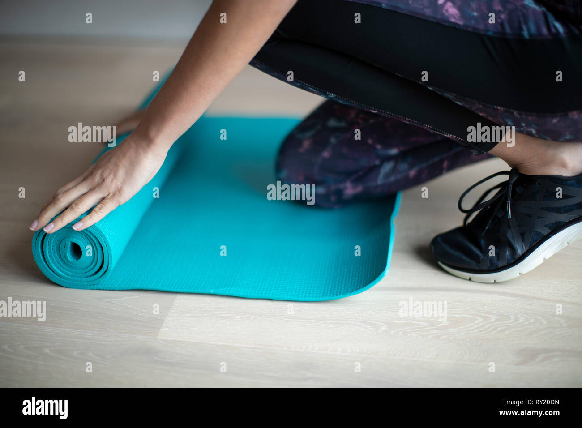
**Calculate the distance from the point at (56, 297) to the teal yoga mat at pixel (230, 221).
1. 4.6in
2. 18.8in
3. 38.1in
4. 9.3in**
4

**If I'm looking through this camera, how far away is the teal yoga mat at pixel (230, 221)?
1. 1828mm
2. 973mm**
2

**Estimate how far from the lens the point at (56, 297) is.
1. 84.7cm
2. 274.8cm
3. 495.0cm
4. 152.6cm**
1

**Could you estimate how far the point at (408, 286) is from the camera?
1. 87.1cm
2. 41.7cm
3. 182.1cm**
1

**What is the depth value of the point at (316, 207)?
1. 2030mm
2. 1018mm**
2

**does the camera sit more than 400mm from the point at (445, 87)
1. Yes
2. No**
1

